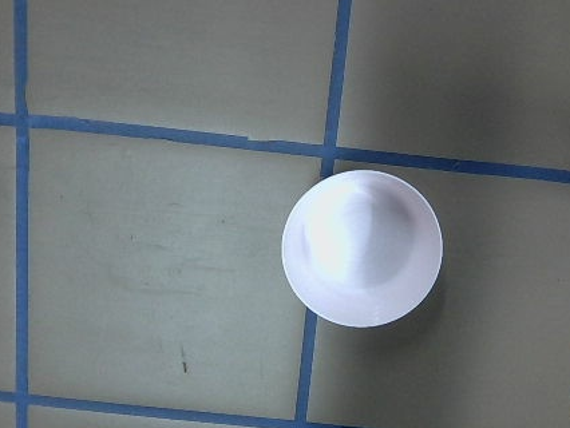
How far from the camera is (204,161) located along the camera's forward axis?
0.49 metres

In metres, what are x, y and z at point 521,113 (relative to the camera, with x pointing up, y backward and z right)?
(0.077, -0.462, 0.179)

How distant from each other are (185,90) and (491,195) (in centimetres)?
24.9

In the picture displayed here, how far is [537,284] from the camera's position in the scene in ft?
1.59

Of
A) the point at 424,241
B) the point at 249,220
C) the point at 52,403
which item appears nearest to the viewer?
the point at 424,241

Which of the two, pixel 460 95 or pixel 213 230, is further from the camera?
pixel 213 230

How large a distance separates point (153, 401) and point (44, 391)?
92mm

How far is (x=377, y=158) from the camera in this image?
0.48 meters

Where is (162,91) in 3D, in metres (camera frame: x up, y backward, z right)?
(0.092, -0.483, -0.092)

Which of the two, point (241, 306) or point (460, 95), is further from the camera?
point (241, 306)

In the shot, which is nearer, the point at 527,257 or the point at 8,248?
the point at 527,257

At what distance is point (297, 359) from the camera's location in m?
0.51

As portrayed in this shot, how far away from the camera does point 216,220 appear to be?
498 millimetres

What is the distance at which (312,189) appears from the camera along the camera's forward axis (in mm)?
442

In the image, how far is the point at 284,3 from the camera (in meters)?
0.46

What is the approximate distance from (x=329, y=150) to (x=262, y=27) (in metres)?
0.10

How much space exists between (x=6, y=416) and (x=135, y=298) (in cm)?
15.9

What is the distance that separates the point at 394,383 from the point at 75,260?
0.28m

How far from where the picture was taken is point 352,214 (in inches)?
19.05

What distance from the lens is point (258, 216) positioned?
0.49 meters

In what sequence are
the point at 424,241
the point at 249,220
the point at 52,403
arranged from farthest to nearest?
the point at 52,403 > the point at 249,220 > the point at 424,241

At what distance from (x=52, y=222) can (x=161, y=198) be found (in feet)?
0.29

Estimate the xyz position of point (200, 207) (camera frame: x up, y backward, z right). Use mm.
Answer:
(5, -497, -66)
